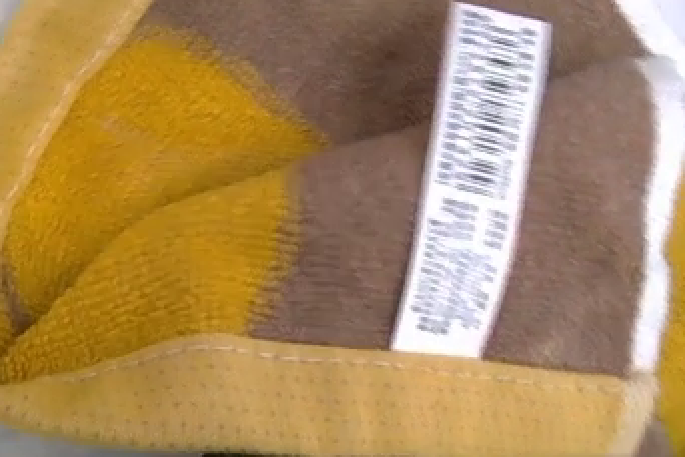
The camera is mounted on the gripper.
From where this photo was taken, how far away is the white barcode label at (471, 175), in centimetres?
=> around 12.7 cm
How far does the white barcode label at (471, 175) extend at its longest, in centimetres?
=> around 5.0 cm
